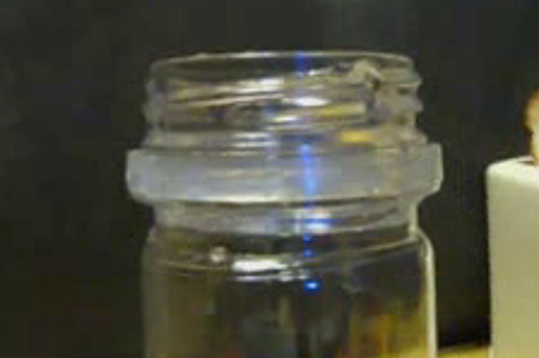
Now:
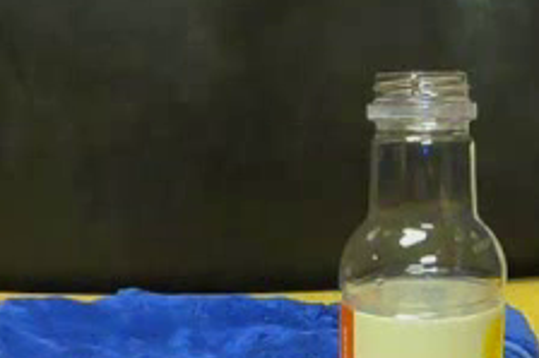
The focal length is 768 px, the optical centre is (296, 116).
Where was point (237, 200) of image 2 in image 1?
[23, 302]
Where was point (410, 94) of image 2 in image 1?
moved
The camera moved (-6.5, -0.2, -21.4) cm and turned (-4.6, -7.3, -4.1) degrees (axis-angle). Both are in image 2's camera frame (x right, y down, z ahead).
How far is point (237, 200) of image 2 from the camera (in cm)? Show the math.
Same point in image 1: (23, 302)
Lens distortion: too large to triangulate
Depth by eye ~ 68.2 cm
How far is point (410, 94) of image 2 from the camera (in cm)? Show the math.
Same point in image 1: it moved, so can't triangulate
Depth by eye ~ 28.4 cm
